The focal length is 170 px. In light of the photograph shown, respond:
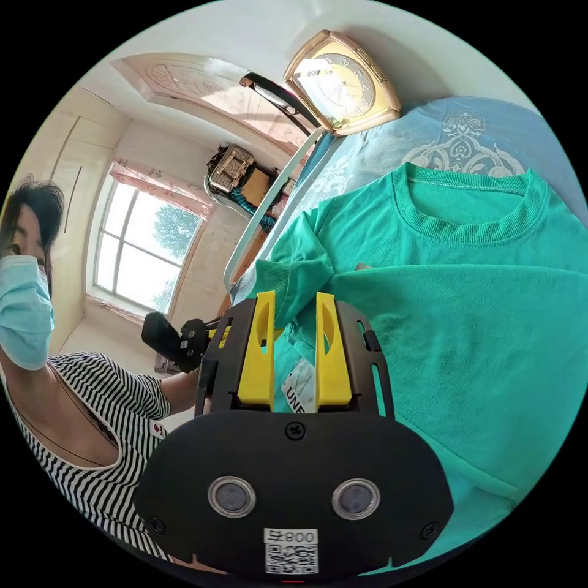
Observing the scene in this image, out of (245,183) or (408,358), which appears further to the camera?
(245,183)

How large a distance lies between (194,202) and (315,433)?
2.895m

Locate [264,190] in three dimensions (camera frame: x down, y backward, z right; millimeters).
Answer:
(-1277, -1775, -331)

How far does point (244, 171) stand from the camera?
4.724ft

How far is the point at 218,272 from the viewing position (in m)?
2.875

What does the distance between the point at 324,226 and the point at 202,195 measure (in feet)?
8.505

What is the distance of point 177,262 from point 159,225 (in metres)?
0.744

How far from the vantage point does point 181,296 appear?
2.843 meters

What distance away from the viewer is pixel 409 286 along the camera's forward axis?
0.163m

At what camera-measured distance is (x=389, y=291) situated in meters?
0.184

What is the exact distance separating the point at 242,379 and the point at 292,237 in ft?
1.394

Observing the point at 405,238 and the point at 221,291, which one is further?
the point at 221,291

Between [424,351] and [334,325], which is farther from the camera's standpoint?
[424,351]

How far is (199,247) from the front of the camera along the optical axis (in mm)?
2516

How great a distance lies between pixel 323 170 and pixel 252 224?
0.325 m

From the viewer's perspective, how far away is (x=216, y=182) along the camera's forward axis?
4.804ft

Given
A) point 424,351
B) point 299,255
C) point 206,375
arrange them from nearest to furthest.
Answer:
point 206,375
point 424,351
point 299,255

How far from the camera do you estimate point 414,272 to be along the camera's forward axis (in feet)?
0.526

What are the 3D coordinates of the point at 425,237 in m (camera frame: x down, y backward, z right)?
(-0.073, -0.163, 0.161)

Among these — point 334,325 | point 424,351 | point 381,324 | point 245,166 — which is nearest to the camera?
point 334,325

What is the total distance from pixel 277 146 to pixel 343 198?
4.955ft

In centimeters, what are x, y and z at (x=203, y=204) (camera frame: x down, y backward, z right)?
(-139.8, -213.5, -133.3)

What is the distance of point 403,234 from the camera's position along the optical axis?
0.192m
